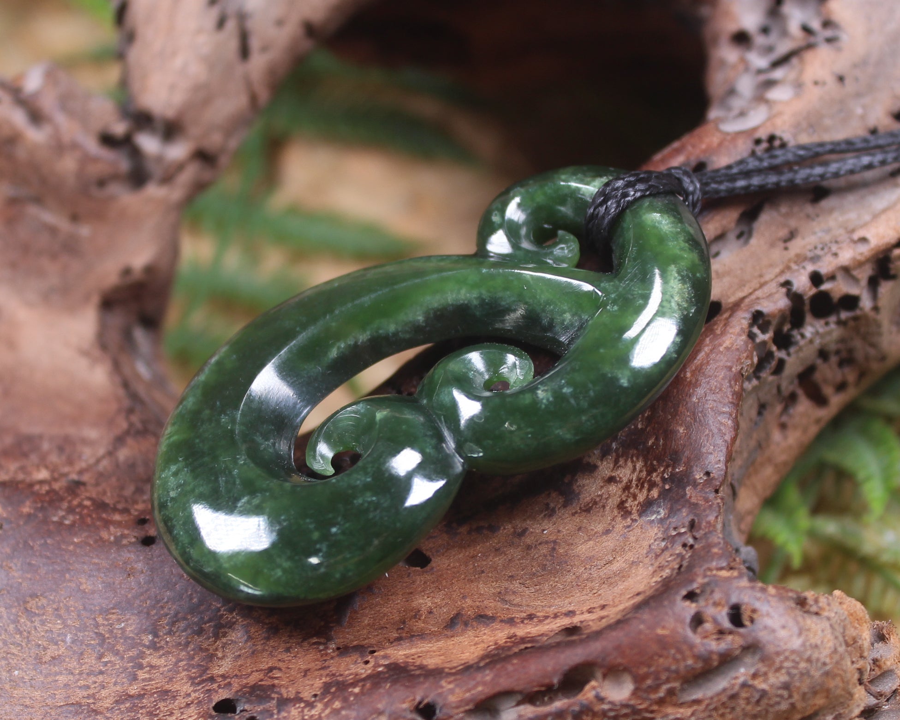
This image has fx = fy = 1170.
Prompt: How long is the carved pounamu pendant at pixel (455,401), measured along its longest visible side? Measure in cm.
Response: About 5.0cm

Prompt: Depth reading at the carved pounamu pendant at pixel (455,401)? Measure in cm.
Response: About 9.4cm

